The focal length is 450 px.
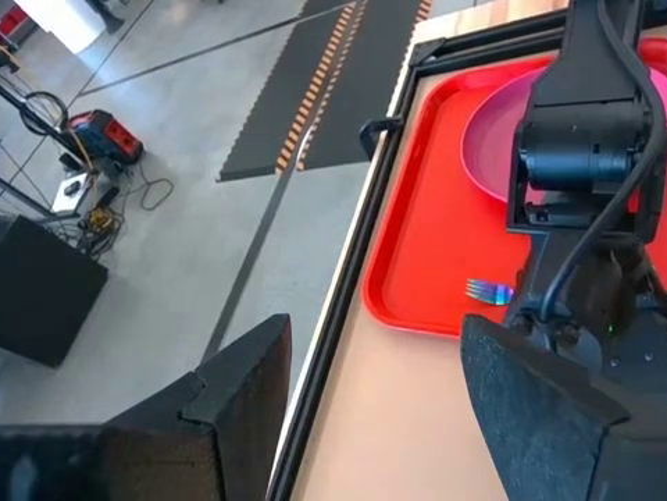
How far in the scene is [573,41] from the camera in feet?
0.954

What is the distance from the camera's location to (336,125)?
244.8 cm

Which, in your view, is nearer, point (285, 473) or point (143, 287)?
point (285, 473)

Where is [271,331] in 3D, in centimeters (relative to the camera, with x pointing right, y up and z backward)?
(-1.3, -1.7, -9.3)

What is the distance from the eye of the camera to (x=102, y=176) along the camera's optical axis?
3357 mm

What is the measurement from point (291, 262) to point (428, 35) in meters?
1.276

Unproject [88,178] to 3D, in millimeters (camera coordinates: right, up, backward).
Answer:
(-1779, 519, -3262)

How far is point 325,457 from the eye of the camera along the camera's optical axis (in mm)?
523

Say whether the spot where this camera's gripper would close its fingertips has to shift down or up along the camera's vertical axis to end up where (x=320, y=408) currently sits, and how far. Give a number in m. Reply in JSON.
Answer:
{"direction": "down", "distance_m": 0.177}

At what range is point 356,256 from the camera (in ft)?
2.163

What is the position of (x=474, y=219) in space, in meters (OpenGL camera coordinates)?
(0.188, 0.041, -0.597)

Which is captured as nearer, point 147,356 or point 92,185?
point 147,356

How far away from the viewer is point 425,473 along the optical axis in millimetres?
461

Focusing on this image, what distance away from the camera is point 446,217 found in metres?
0.620

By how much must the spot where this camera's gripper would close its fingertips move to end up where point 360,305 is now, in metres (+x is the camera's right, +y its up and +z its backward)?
(0.026, -0.055, -0.508)

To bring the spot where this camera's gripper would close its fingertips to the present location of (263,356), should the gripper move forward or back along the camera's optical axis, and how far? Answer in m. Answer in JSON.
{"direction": "back", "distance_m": 0.029}

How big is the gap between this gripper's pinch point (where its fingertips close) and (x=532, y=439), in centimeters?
4.4

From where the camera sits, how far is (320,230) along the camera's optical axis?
206.0 cm

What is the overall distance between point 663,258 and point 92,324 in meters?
2.702

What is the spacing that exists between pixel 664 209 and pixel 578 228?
0.296m

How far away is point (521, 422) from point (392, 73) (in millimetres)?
2625

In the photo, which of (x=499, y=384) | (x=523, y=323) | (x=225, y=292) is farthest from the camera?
(x=225, y=292)

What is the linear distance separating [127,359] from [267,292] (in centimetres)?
82.9

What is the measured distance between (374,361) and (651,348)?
0.321m

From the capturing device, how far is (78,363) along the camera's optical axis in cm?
237.1

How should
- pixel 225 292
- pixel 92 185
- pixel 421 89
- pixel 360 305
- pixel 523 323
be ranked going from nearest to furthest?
pixel 523 323, pixel 360 305, pixel 421 89, pixel 225 292, pixel 92 185

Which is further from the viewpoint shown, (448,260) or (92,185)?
(92,185)
